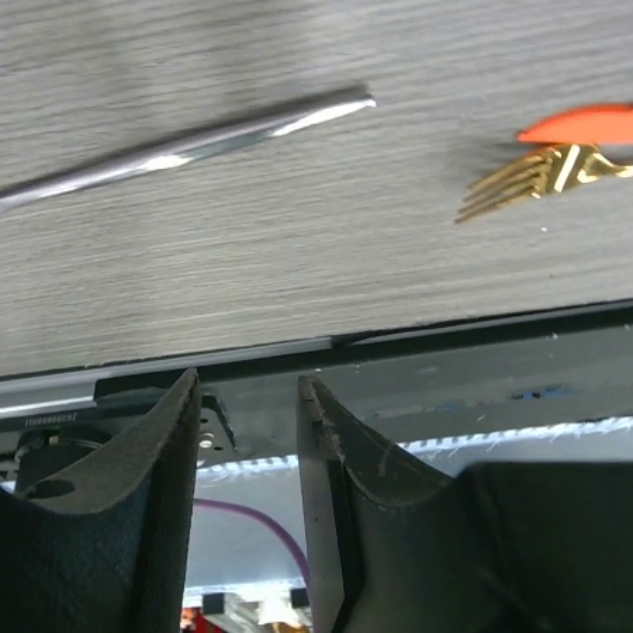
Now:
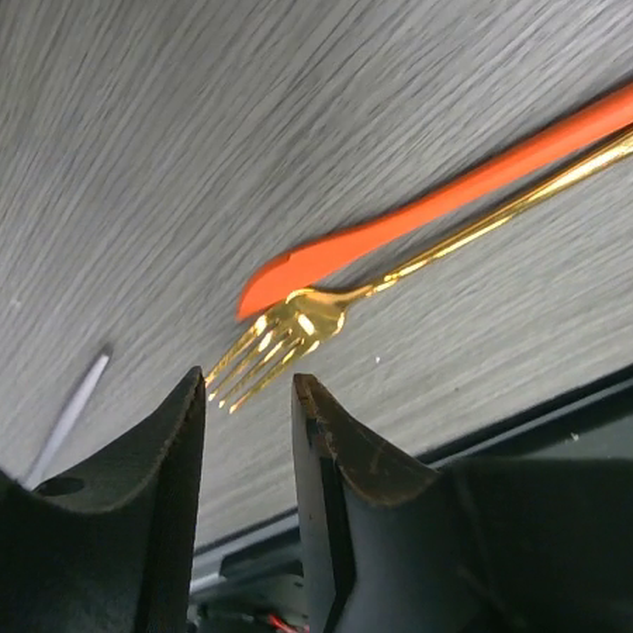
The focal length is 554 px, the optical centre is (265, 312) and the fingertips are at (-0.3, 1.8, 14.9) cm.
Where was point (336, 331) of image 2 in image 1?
[565, 191]
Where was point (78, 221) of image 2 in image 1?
out of view
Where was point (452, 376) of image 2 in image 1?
[561, 264]
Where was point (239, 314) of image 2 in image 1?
[526, 136]
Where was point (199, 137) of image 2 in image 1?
out of view
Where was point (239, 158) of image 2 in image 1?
out of view
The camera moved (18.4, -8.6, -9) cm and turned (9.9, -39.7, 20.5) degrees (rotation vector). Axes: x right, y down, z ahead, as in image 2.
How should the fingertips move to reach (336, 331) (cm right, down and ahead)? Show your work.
Same point in image 1: (565, 191)
Lens distortion: small
Without the rotation = (565, 191) rotated by (-9.9, 39.7, -20.5) degrees = (1356, -99)
Shift in x = 1356 - 336 = 1020 px
Pixels from centre = 1356 - 265 = 1091 px
Depth = (focal length × move right - pixels from centre × move ahead) / shift = (554 × 18.4 - 1091 × (-9)) / 1020 = (10193.6 - (-9819)) / 1020 = 20012.6 / 1020 = 19.6 cm
Right of the camera = (x - centre x) × depth / focal length = (336 - 265) × 19.6 / 554 = 2.5 cm
Down from the camera = (y - centre y) × depth / focal length = (331 - 312) × 19.6 / 554 = 0.7 cm
Offset = (right, down, depth) - fingertips = (2.5, 0.7, 19.6) - (-0.3, 1.8, 14.9) = (2.8, -1.1, 4.7) cm
Between the fingers? no
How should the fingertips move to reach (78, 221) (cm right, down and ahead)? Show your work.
Same point in image 1: out of view, so can't triangulate
Depth by eye ≈ 18.3 cm
Right of the camera = (x - centre x) × depth / focal length = (78 - 265) × 18.3 / 554 = -6.2 cm
Down from the camera = (y - centre y) × depth / focal length = (221 - 312) × 18.3 / 554 = -3.0 cm
Offset = (right, down, depth) - fingertips = (-6.2, -3.0, 18.3) - (-0.3, 1.8, 14.9) = (-5.9, -4.8, 3.4) cm
Between the fingers? no
